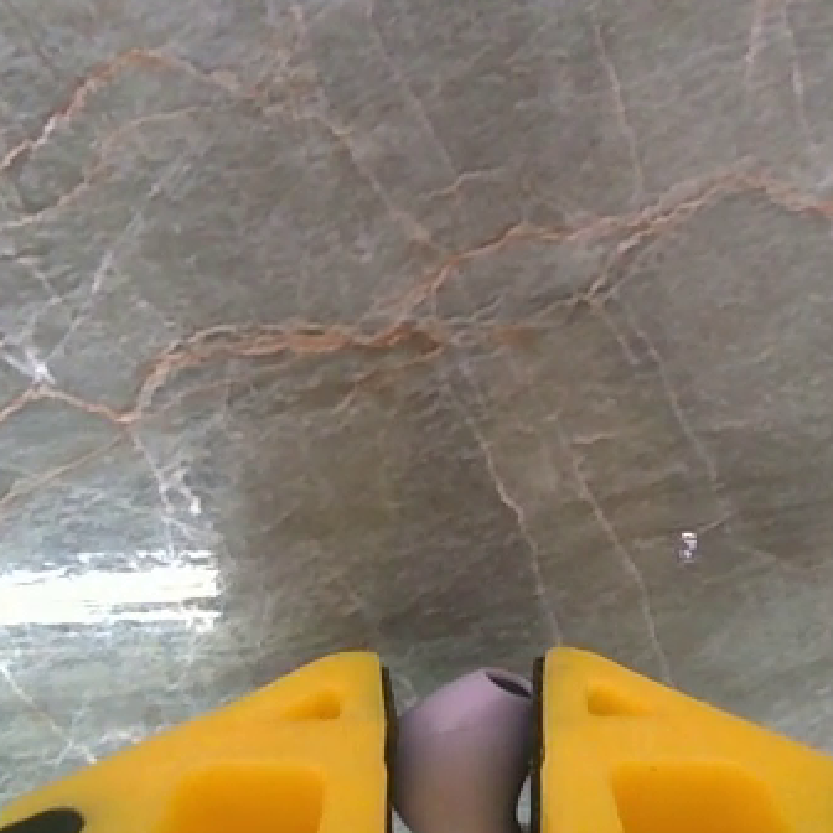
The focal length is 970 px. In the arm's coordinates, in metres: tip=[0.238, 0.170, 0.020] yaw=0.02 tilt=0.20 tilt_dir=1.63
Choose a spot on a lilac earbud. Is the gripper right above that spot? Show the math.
Lilac earbud: at (464, 777)
Where the gripper would land: (472, 701)
Offset right in the image: about -0.001 m
Offset up in the image: about -0.003 m
Image right, in the arm's axes = (cos(yaw), sin(yaw)) = (cos(0.02), sin(0.02)) = (1.000, 0.020)
Image up, in the arm's axes = (-sin(yaw), cos(yaw)) = (-0.020, 1.000)
Move = offset right * image right + offset up * image up = -0.001 * (1.000, 0.020) + (-0.003) * (-0.020, 1.000) = (-0.001, -0.003) m
Target = tip + move = (0.238, 0.170) + (-0.001, -0.003) = (0.237, 0.167) m
Length of the move = sqrt((-0.001)^2 + (-0.003)^2) = 0.003 m
Lined up (within 0.02 m)? 0.003 < 0.02, so yes
